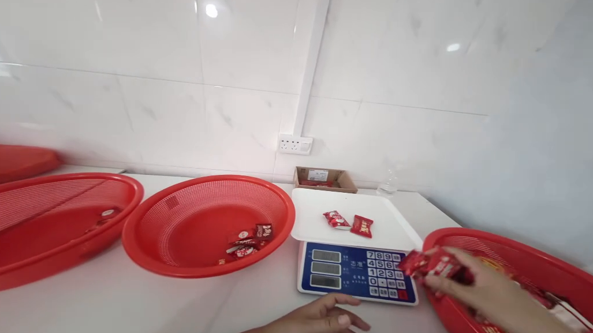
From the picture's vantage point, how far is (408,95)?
1.867 ft

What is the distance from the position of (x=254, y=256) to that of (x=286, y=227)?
98 millimetres

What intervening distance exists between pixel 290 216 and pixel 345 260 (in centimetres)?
16.0

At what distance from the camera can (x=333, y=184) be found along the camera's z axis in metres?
0.77

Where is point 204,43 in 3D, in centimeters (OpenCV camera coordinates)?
(-25.6, -45.3, 46.3)

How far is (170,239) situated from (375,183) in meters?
0.71

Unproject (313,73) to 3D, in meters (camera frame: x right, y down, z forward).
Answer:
(0.051, -0.362, 0.512)

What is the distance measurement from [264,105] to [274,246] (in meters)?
0.51

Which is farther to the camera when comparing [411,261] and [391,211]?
[391,211]

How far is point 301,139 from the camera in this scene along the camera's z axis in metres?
0.63

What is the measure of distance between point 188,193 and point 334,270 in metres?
0.42

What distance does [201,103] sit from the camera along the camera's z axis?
1.851ft

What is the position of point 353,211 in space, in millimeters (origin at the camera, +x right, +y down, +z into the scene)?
(150, 158, 505)

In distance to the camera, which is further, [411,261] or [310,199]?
[310,199]

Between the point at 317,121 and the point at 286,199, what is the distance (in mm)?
350

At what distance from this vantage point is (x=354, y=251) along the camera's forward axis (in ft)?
1.37

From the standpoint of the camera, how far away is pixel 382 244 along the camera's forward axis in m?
0.43

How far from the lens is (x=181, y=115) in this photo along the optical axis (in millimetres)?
584

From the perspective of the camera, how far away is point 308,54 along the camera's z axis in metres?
0.48

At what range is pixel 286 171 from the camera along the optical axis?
73.2 centimetres
